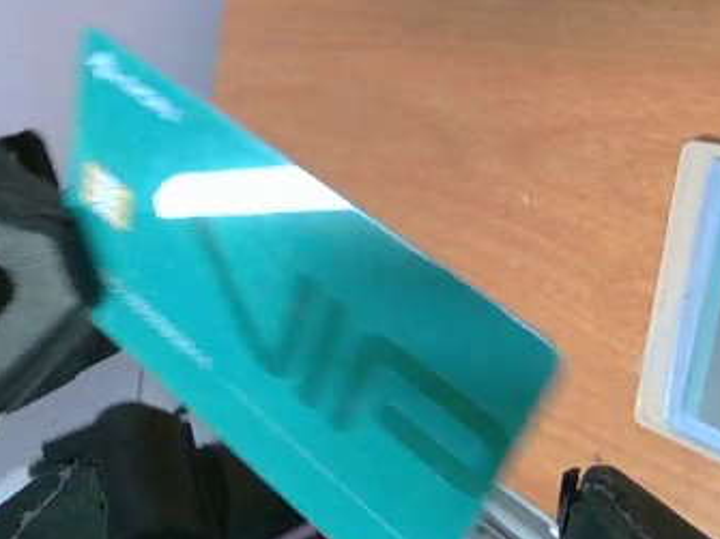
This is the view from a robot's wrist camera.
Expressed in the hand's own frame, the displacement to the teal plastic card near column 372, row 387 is 0.5 cm to the right, 0.3 cm up and 1.9 cm forward.
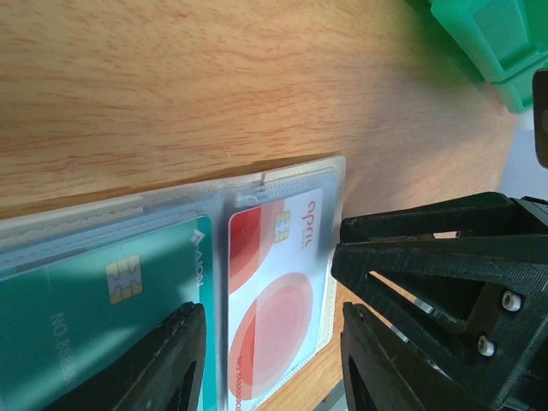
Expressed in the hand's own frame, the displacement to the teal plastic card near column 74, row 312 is 4.6 cm to the left, 1.5 cm up and 1.3 cm back.
